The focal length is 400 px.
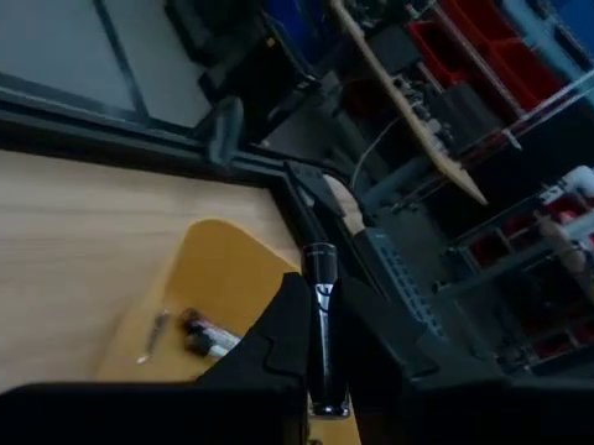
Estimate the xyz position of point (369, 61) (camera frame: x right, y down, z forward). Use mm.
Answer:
(419, -938, 2343)

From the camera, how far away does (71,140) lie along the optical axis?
21.9 cm

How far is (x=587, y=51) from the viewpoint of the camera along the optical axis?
2806 millimetres

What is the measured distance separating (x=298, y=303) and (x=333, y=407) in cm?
2.3

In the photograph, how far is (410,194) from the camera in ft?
10.25

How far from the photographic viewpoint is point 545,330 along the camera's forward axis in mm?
2839

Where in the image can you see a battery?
(319, 324)

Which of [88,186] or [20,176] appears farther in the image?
[88,186]

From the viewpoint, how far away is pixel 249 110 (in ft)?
7.00

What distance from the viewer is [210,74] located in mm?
2264

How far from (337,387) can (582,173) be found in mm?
2261

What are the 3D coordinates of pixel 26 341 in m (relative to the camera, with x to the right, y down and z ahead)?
(-0.107, 0.047, 0.154)

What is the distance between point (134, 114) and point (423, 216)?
2.99m

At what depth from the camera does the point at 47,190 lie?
0.653 ft

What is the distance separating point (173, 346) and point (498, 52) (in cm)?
336.2

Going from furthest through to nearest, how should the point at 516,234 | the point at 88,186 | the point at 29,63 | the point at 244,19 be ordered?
the point at 516,234
the point at 244,19
the point at 29,63
the point at 88,186

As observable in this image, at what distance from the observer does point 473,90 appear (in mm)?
2783

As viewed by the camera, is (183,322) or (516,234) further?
(516,234)
